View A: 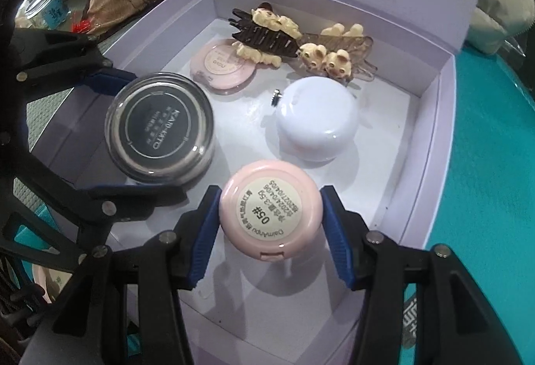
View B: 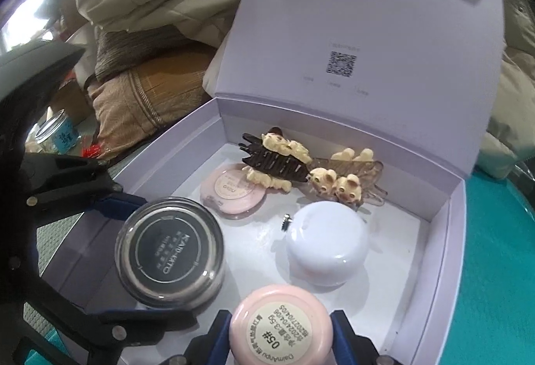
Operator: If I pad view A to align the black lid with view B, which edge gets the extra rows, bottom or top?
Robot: top
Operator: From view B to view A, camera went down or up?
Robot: down
